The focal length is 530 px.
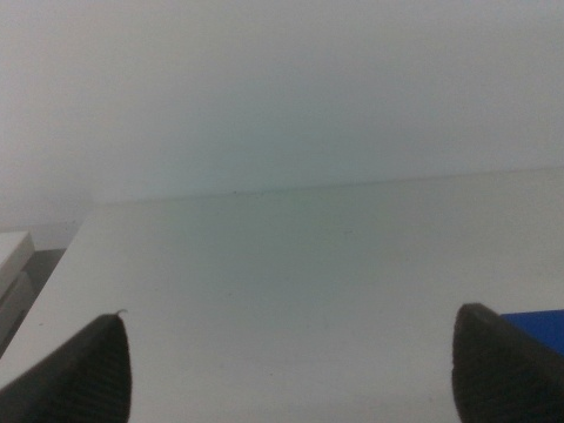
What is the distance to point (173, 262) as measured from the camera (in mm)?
506

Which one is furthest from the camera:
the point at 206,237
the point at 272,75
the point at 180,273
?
the point at 272,75

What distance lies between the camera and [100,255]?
52.9cm

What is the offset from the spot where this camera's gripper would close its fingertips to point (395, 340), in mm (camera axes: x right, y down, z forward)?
(79, 64, 265)

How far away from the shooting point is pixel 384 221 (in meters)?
0.549

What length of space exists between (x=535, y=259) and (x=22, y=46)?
545 millimetres

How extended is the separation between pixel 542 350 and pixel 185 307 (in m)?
0.372

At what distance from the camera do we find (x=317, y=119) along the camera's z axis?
605mm

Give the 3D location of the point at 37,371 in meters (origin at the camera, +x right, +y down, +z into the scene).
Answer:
(-0.042, 0.027, 0.091)

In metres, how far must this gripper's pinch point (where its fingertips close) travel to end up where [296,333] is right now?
0.287

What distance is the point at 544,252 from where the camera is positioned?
18.72 inches

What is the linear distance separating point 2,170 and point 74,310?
0.262 m

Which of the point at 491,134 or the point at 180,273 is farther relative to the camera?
the point at 491,134

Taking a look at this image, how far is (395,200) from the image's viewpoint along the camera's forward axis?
59.2 cm

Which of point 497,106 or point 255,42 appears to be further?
point 497,106

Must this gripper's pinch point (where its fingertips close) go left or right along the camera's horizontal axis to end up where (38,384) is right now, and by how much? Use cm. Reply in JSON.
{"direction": "left", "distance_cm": 4.2}

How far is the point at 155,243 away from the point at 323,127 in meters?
0.229

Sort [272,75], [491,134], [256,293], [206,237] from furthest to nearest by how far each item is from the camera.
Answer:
[491,134] → [272,75] → [206,237] → [256,293]

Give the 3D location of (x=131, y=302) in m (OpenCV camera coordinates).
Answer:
(-0.128, 0.077, 0.451)

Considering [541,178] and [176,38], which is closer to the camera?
[176,38]

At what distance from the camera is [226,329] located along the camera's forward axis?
409mm

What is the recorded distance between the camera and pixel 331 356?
0.374 metres

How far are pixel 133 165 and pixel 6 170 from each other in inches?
5.77

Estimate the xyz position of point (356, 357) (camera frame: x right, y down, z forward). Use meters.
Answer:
(0.052, 0.102, 0.371)

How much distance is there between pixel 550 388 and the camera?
0.264 ft

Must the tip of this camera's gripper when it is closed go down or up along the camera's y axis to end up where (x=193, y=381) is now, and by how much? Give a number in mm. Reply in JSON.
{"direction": "down", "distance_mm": 86}

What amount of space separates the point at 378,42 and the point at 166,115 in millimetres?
246
